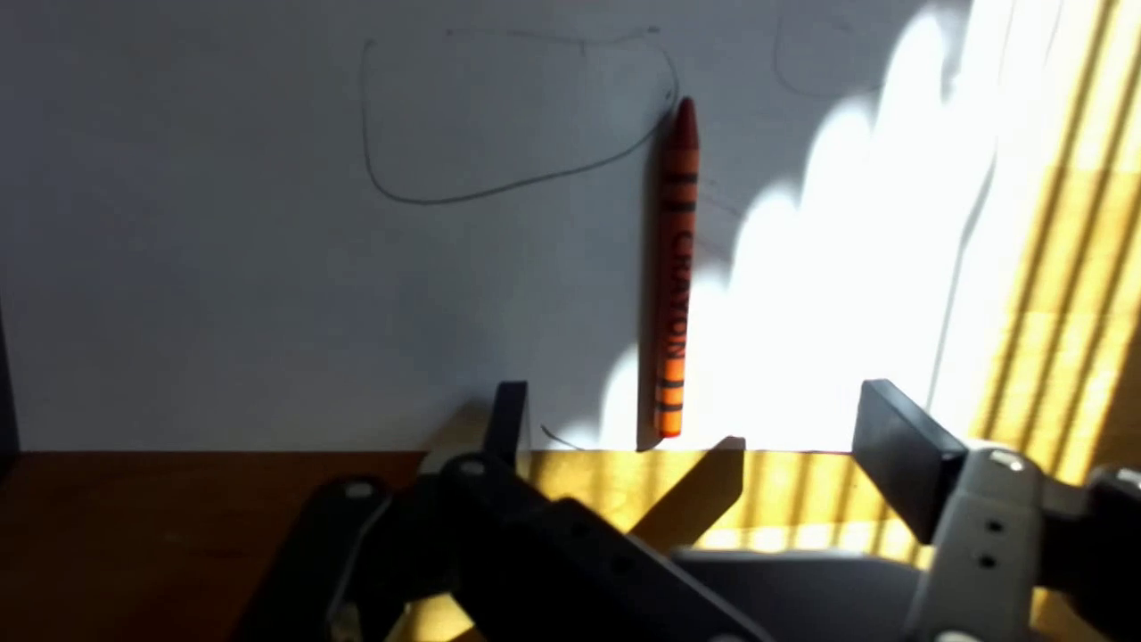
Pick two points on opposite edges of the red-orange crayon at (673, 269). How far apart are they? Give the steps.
Physical size ≈ 8.3 cm
Endpoints: (663, 437), (685, 98)
Size in the image = √((685 − 663)² + (437 − 98)²) = 340 px
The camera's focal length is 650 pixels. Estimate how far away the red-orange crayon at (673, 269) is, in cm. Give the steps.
Depth = focal length × physical size / size in the image = 650 × 8.3 / 340 = 15.9 cm
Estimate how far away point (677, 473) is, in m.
0.18
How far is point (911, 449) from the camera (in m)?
0.13
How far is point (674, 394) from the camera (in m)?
0.17
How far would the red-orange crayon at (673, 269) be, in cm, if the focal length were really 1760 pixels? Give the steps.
Depth = focal length × physical size / size in the image = 1760 × 8.3 / 340 = 43.0 cm
